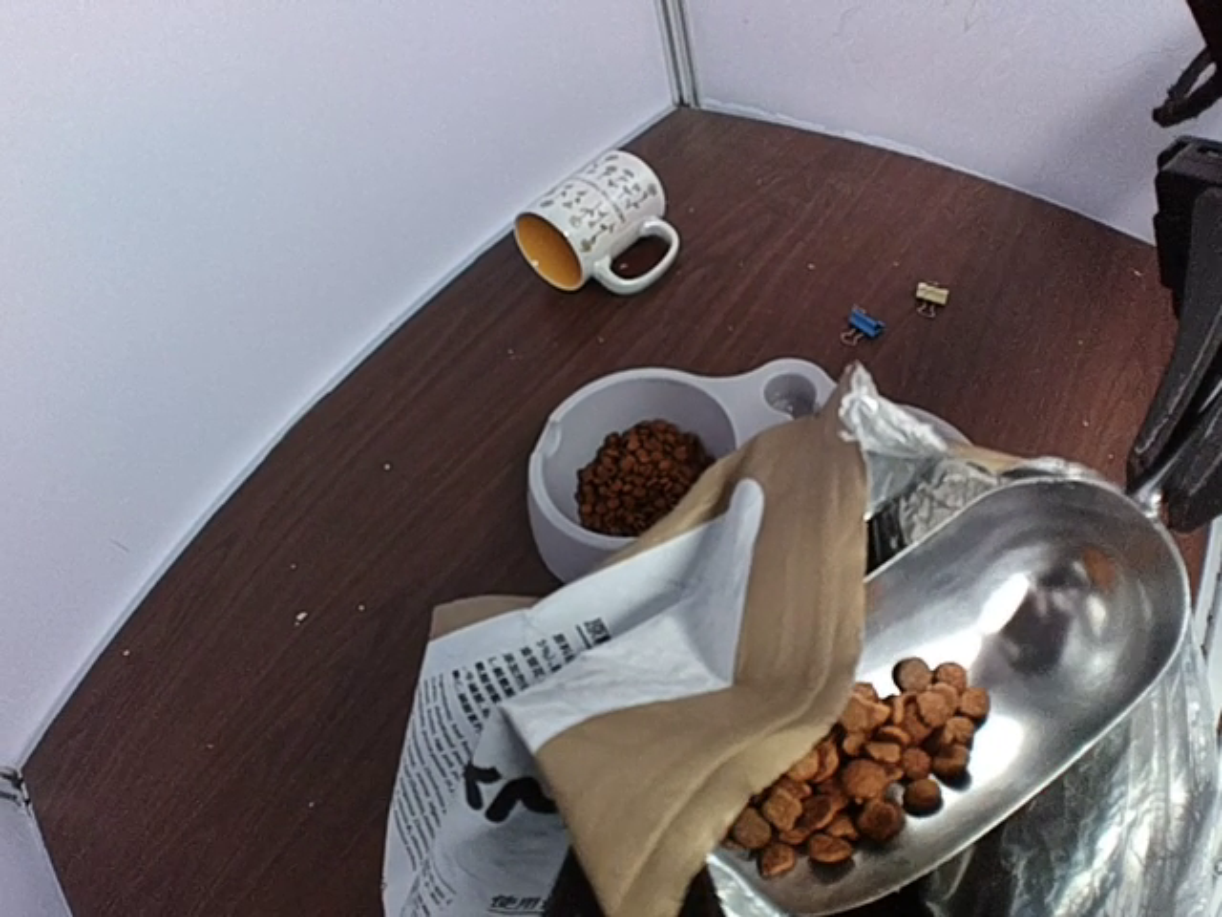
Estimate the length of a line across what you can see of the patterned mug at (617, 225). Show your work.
Actual size ≈ 13.4 cm
Endpoints: (543, 276), (663, 194)
Size in pixels = sqrt((663 - 543)^2 + (276 - 194)^2) = 145 px
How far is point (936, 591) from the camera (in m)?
0.13
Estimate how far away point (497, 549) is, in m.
0.43
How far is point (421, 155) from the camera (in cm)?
56.1
